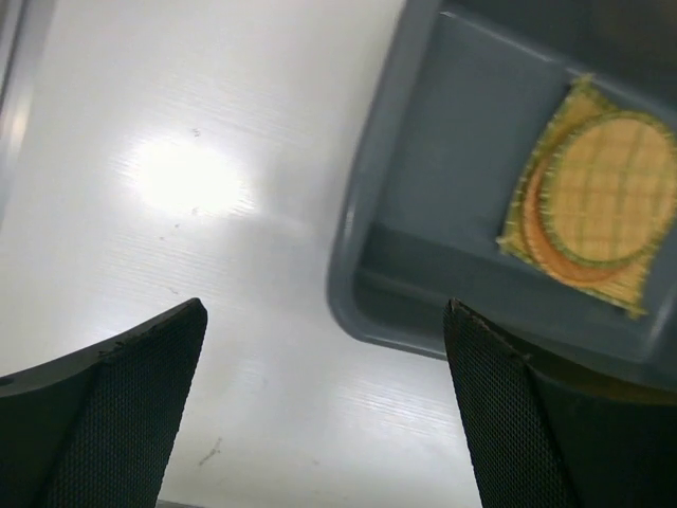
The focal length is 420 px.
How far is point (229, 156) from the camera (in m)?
0.434
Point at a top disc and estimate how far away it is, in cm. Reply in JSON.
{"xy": [614, 191], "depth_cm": 47.6}
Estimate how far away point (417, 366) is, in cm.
50.2
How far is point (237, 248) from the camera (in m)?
0.449
